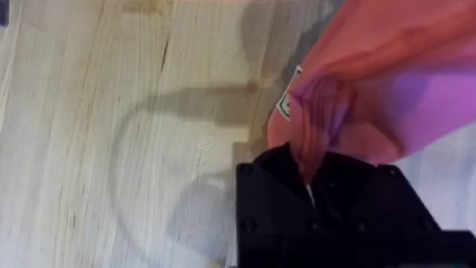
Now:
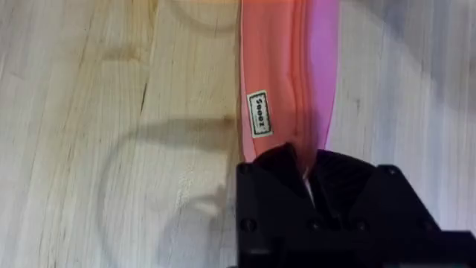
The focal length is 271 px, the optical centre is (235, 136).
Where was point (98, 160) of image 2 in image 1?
[117, 118]
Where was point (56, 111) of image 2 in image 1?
[75, 65]
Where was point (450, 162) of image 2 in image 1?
out of view
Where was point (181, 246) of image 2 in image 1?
[197, 209]
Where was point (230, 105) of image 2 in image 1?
[255, 67]
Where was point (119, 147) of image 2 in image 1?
[138, 106]
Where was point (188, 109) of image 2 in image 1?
[210, 69]
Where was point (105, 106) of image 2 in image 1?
[124, 62]
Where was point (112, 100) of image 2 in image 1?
[132, 57]
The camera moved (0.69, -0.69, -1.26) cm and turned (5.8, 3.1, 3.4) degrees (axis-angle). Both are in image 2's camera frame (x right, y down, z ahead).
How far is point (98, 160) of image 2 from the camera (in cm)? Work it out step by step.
Same point in image 1: (117, 118)
Lens distortion: small
Without the rotation = (117, 118) rotated by (-5.8, -3.1, -3.4) degrees = (99, 153)
Shift in y = 153 - 160 = -7 px, too small to triangulate
Depth ≈ 25.5 cm
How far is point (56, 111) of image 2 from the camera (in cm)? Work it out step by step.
Same point in image 1: (75, 65)
Lens distortion: small
Without the rotation = (75, 65) rotated by (-5.8, -3.1, -3.4) degrees = (55, 102)
Shift in y = 102 - 111 = -9 px, too small to triangulate
Depth ≈ 25.8 cm
